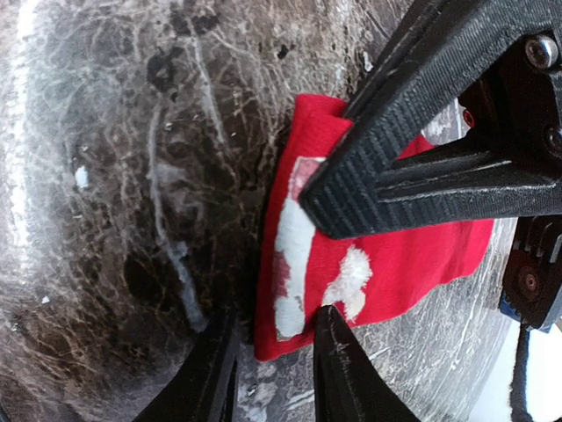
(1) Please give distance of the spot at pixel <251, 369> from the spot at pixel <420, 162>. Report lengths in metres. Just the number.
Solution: 0.09
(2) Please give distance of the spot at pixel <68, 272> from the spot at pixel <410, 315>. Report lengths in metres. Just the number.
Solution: 0.17
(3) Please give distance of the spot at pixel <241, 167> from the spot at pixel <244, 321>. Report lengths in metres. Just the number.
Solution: 0.05
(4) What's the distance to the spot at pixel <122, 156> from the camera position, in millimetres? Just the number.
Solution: 67
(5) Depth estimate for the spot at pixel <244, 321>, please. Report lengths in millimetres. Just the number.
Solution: 96
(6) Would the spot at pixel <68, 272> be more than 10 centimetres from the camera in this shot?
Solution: Nope.
